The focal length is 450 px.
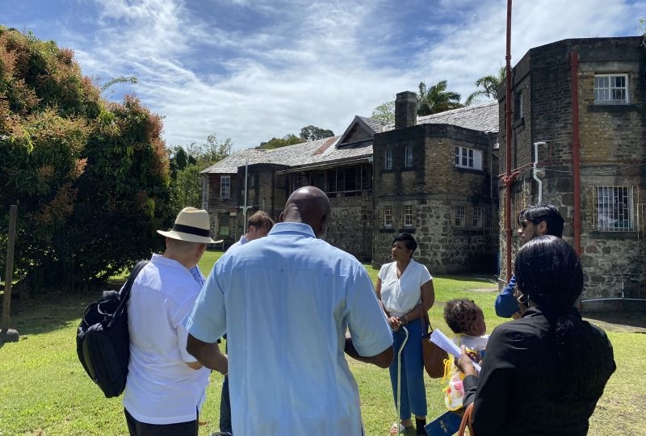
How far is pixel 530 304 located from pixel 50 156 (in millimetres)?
11250

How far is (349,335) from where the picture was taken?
2.01 metres

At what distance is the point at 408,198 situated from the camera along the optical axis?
21.7 meters

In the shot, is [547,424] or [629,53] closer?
[547,424]

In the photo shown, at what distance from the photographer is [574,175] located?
1208 cm

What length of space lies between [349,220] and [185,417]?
24.9m

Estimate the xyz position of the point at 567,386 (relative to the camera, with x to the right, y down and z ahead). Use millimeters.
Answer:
(944, 651, 1755)

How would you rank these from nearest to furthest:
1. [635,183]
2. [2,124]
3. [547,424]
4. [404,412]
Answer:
[547,424] < [404,412] < [2,124] < [635,183]

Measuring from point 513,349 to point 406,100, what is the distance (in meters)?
23.3

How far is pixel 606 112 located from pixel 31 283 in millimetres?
16555

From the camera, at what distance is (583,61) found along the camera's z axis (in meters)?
12.2

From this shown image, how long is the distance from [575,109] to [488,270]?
11659mm

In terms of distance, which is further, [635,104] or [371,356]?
[635,104]

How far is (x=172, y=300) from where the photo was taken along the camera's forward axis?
8.18 ft

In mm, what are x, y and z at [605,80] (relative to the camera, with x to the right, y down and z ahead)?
(7647, -3730, 12297)

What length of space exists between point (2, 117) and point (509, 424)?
1169 cm

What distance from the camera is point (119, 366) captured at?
2.52 m

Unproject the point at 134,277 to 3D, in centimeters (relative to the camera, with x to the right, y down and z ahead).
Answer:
(-111, 35, 266)

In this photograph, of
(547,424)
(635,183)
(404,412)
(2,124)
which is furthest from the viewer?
(635,183)

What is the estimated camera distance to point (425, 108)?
37.3 meters

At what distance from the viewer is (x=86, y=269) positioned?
1357 centimetres

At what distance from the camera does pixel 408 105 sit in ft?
78.6

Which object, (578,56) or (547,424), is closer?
(547,424)
